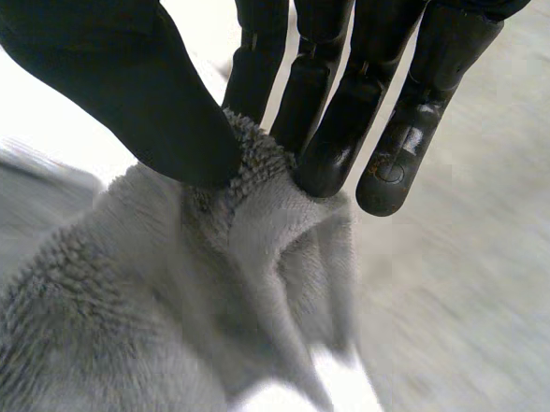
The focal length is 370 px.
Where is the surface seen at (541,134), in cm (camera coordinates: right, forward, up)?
(39.9, 55.3, 10.6)

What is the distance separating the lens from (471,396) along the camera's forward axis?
52.4cm

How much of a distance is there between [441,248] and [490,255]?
6.9cm

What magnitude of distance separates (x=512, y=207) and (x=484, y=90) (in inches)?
7.93

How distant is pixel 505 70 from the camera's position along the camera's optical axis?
0.598m

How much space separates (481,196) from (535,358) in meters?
0.235

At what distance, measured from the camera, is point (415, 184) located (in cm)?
62.9

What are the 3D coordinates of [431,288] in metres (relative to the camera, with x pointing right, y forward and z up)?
(0.247, 0.582, -0.130)

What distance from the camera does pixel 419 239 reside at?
0.607 metres

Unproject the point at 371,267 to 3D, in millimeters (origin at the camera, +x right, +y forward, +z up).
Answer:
(166, 635, -106)

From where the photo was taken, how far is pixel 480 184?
0.580 m

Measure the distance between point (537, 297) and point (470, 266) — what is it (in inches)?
3.57

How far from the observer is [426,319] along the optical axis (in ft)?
1.888

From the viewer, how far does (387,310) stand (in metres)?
0.606

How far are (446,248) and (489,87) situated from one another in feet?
0.904

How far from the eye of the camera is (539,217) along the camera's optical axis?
532 mm

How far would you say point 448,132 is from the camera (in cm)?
62.2

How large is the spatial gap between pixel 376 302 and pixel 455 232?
169 mm
